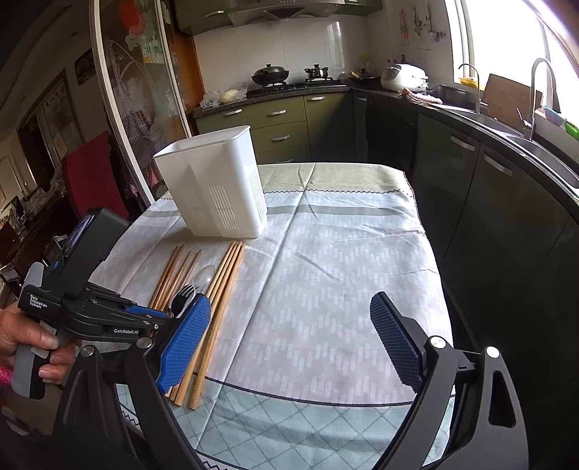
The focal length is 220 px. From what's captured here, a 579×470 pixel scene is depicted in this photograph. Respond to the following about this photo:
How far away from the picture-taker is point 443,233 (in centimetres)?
84.4

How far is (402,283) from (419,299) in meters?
0.03

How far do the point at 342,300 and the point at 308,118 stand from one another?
5.661 ft

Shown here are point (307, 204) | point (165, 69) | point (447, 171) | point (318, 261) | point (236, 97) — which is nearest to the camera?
point (318, 261)

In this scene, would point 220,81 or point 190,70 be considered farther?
point 220,81

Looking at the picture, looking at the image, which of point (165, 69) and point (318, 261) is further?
point (165, 69)

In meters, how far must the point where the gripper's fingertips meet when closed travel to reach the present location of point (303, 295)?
0.13

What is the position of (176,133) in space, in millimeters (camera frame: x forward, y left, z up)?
(1252, 750, 715)

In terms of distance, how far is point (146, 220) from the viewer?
1.484ft

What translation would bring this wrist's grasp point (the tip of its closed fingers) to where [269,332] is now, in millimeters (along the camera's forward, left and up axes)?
(93, 20, -64)

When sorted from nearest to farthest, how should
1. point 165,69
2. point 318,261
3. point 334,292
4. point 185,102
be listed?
point 334,292 → point 318,261 → point 165,69 → point 185,102

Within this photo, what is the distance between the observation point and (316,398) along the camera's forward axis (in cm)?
16.3

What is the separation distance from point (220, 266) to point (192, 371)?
0.15 metres

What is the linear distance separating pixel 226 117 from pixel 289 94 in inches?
20.61

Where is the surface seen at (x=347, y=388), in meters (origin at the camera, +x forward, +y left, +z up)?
(0.165, -0.055, -0.137)

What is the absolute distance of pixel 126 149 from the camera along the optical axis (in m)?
0.70

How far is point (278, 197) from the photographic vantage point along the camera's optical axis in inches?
16.45

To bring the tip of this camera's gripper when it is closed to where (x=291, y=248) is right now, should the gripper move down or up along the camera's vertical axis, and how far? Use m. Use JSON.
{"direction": "up", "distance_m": 0.023}

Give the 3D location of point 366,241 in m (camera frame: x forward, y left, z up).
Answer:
(0.300, -0.111, -0.003)

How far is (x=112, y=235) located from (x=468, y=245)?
3.316 feet

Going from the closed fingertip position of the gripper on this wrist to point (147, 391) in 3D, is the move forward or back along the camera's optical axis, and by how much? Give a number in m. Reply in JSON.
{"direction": "back", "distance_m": 0.083}

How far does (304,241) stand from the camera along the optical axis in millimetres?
318

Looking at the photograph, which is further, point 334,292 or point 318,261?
point 318,261

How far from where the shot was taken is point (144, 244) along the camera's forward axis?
1.252ft

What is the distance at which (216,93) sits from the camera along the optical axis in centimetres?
157.7

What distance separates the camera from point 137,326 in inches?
5.73

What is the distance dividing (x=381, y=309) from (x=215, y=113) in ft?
6.05
